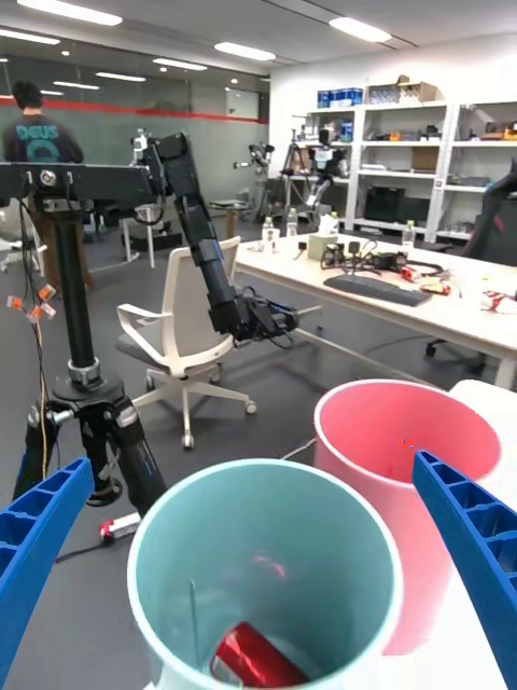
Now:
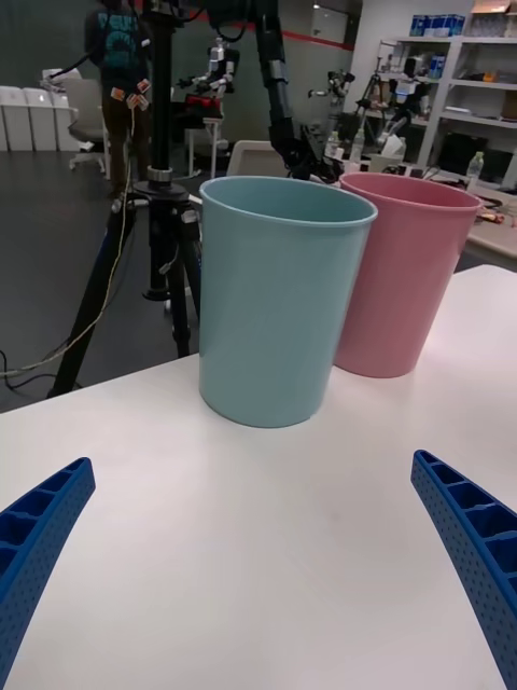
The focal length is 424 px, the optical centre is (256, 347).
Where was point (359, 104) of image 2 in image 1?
[282, 172]
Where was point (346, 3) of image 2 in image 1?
[255, 84]
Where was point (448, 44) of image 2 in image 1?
[353, 112]
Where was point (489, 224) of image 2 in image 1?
[439, 298]
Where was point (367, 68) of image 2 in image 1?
[284, 138]
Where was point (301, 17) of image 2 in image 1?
[215, 99]
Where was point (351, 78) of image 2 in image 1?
[271, 148]
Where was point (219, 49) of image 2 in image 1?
[142, 139]
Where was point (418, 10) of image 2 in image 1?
[320, 86]
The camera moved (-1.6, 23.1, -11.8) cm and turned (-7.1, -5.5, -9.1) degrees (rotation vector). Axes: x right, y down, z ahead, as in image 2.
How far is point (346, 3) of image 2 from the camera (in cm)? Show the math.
Match in image 1: (255, 84)
Lens distortion: small
Without the rotation = (255, 84) rotated by (7.1, 5.5, 9.1) degrees = (348, 9)
Disparity in y = 9 − 3 = 6 px, too small to triangulate
Depth ≈ 675.9 cm
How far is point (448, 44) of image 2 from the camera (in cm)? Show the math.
Match in image 1: (353, 112)
Lens distortion: small
Without the rotation = (353, 112) rotated by (7.1, 5.5, 9.1) degrees = (452, 53)
Disparity in y = 53 − 44 = 9 px, too small to triangulate
Depth ≈ 620.6 cm
